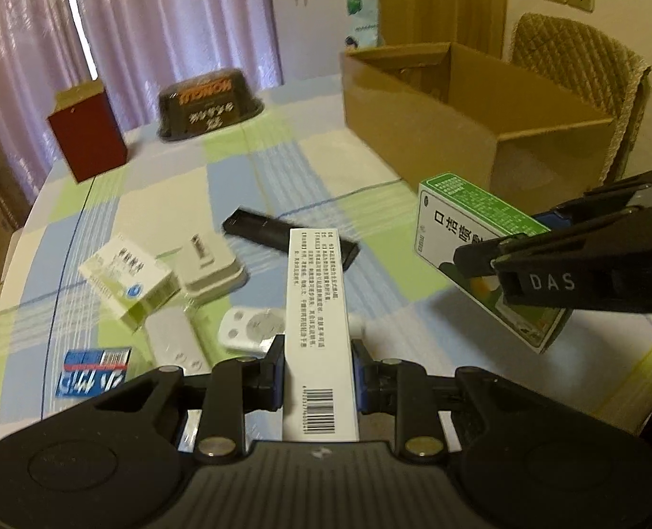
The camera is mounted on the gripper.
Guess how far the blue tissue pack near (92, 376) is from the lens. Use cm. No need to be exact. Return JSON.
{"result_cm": 23}
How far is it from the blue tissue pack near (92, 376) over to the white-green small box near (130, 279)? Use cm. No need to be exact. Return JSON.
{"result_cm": 12}
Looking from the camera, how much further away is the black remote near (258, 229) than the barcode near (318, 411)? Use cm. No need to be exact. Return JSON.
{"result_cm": 26}
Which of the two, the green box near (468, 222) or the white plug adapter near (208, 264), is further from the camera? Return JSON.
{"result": "white plug adapter"}
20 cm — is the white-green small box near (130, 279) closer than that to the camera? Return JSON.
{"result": false}
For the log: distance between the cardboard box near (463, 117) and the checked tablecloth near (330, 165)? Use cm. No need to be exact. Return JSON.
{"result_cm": 23}
